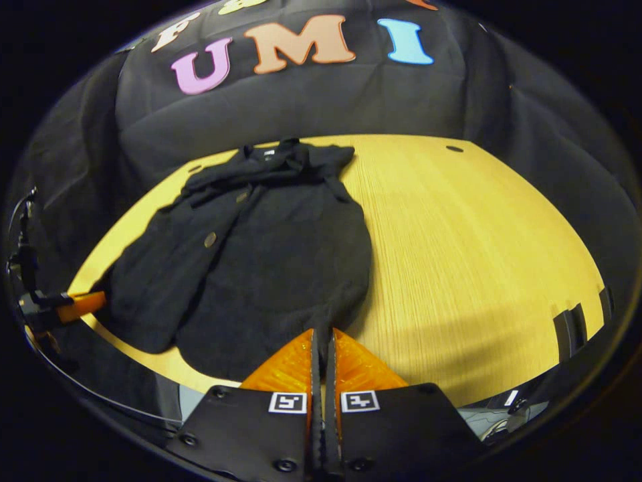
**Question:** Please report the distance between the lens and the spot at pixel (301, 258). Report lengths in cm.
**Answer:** 23.8 cm

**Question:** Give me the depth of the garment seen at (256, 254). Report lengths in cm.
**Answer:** 25.0 cm

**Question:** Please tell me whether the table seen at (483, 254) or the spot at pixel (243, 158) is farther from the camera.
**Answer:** The spot at pixel (243, 158)

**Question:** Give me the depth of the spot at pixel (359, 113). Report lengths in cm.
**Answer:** 66.5 cm

